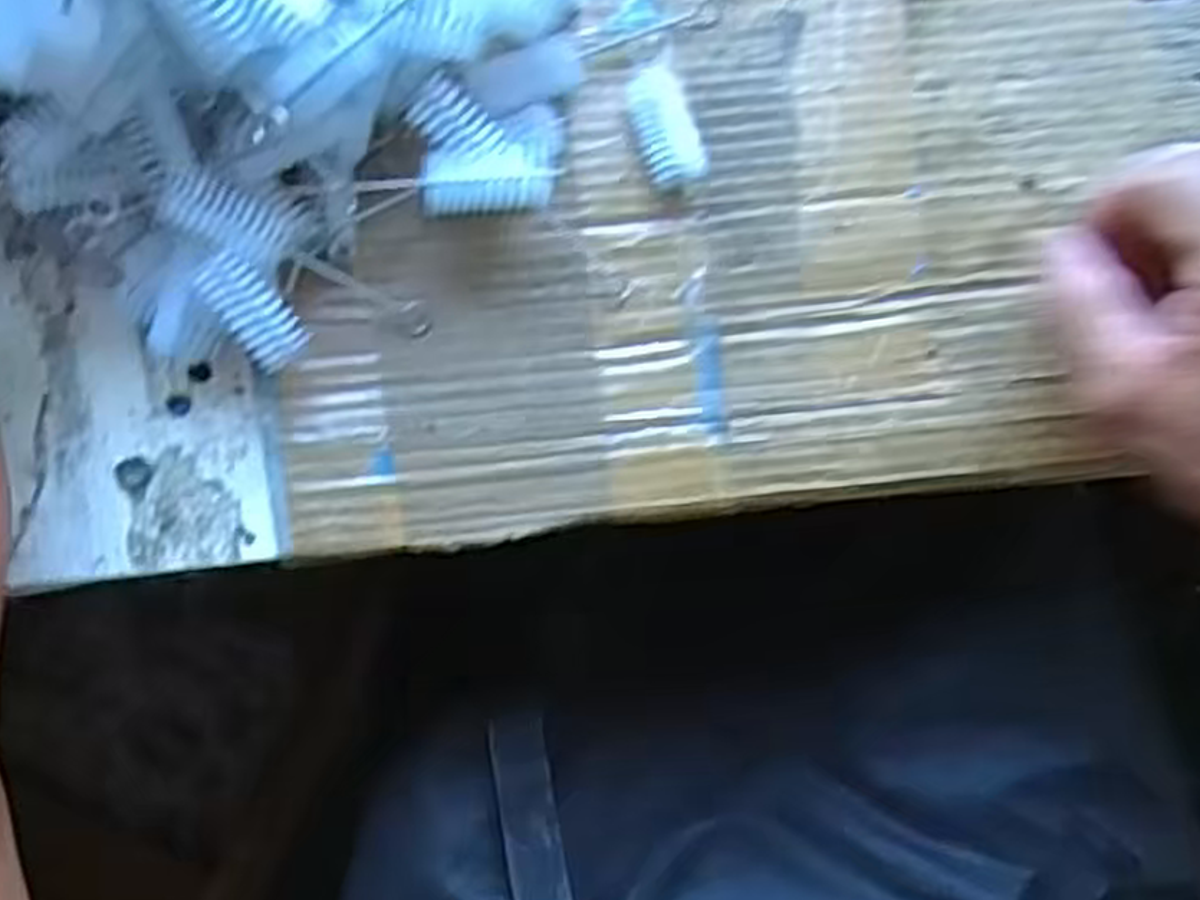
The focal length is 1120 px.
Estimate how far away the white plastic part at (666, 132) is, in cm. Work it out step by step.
Edge pixels: (644, 63), (684, 188)
Actual size ≈ 4.7 cm
Size in pixels = √((684 - 644)² + (188 - 63)²) = 131 px
Distance = focal length · actual size / size in pixels = 1120 · 4.7 / 131 = 40.2 cm
